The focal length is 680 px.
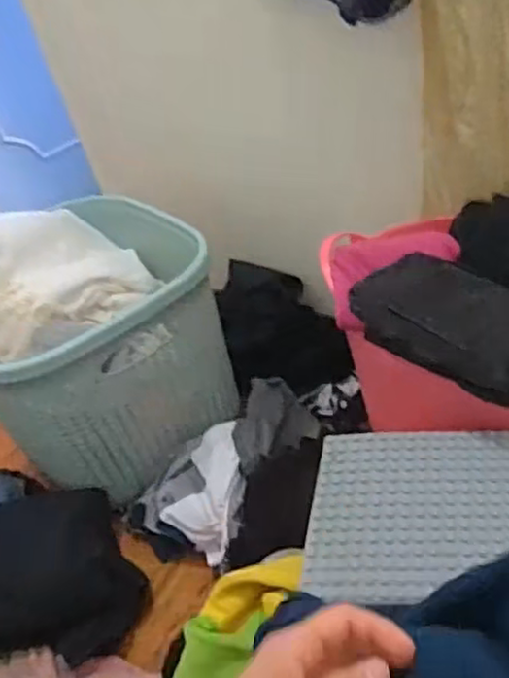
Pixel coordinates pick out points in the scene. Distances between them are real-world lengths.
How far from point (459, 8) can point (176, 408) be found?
71.6 centimetres

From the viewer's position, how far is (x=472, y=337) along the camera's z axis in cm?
71.2

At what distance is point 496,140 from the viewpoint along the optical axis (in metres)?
0.915

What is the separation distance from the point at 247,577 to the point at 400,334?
35.1 centimetres

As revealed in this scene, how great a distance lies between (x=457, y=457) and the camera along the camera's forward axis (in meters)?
0.741

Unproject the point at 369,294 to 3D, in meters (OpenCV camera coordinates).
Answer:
(0.137, -0.047, 0.778)

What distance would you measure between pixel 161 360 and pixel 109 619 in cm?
39.9

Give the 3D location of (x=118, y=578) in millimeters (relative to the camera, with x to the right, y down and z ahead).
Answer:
(-193, 362, 1041)

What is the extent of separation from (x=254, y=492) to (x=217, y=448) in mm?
124

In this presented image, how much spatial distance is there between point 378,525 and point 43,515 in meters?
0.559

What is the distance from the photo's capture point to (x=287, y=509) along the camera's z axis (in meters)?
1.021

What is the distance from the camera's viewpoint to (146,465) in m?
1.136

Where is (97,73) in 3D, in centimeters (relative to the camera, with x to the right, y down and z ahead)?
(-25.8, -46.0, 134.2)

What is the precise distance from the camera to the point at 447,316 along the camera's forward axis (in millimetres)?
735

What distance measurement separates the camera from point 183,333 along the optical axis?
1157 mm

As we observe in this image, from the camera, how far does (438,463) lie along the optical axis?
739mm

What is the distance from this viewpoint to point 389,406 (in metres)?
0.956
